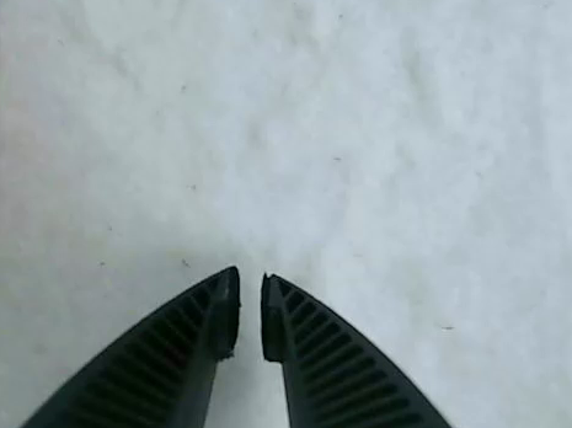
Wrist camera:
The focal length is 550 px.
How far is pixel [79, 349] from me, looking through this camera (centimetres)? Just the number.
16.9
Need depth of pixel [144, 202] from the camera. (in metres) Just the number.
0.175
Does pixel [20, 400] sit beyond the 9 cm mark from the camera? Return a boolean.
True
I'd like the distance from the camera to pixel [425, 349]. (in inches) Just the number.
6.8
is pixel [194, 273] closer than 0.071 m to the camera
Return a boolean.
False
